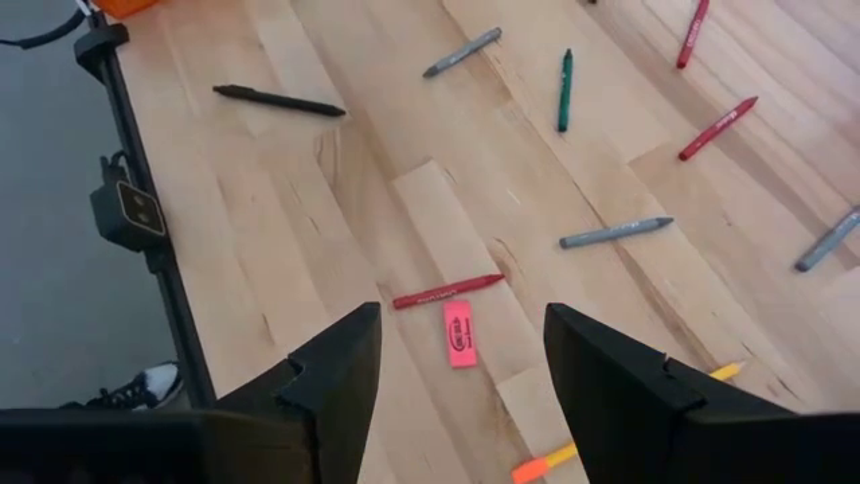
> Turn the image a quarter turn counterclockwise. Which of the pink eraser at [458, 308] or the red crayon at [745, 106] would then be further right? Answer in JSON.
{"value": "the pink eraser"}
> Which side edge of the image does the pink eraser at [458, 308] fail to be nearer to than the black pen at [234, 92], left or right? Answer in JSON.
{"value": "left"}
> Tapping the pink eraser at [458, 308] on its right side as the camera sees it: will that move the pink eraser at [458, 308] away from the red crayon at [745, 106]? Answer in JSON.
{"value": "yes"}
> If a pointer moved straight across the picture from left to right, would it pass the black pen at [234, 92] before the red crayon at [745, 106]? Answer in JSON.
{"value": "yes"}
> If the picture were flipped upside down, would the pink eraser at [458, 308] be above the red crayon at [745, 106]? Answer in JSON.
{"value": "yes"}
